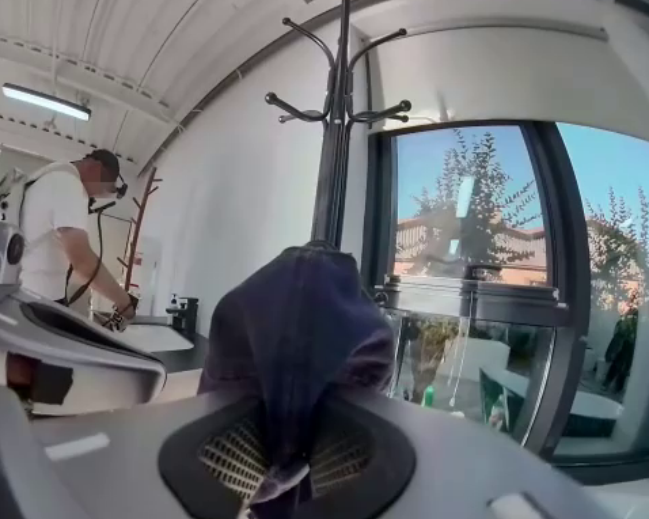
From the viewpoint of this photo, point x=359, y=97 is 84.7 cm away.
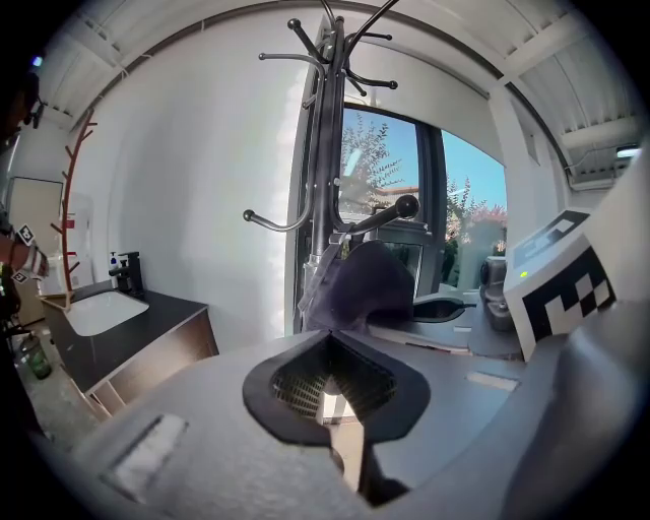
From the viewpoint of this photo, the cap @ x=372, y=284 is 13.3 cm away.
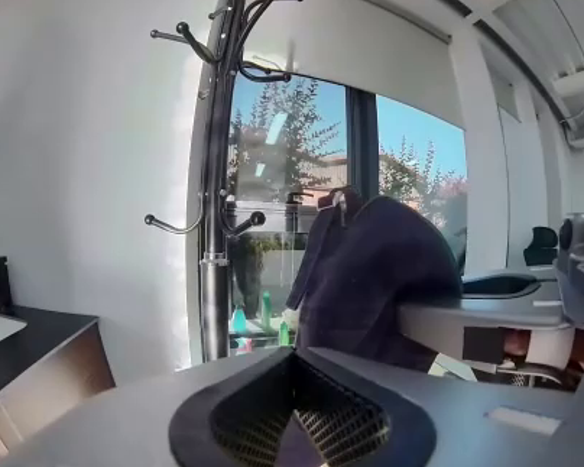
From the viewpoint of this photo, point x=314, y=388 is 8.1 cm away.
